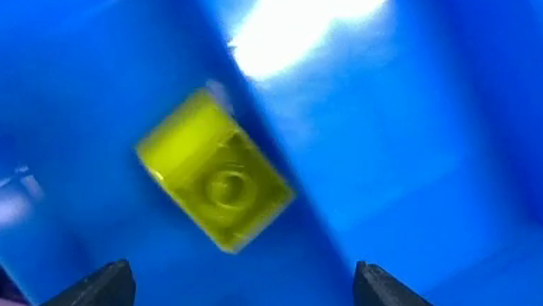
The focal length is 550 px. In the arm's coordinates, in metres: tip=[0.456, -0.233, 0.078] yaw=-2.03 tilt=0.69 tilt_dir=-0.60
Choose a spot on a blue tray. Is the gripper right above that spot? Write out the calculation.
Blue tray: pixel (462, 51)
Going straight down, the gripper lands at: (233, 239)
Error right in the image ≈ 0.089 m
Error up in the image ≈ 0.063 m
Image right, in the arm's axes = (cos(yaw), sin(yaw)) = (cos(-2.03), sin(-2.03)) = (-0.443, -0.896)
Image up, in the arm's axes = (-sin(yaw), cos(yaw)) = (0.896, -0.443)
Move = error right × image right + error up × image up = 0.089 × (-0.443, -0.896) + 0.063 × (0.896, -0.443) = (0.017, -0.108) m
Target = tip + move = (0.456, -0.233) + (0.017, -0.108) = (0.473, -0.341) m
Length of the move = √(0.017² + (-0.108)²) = 0.109 m
Lined up (within 0.02 m)? 0.109 ≥ 0.02, so no
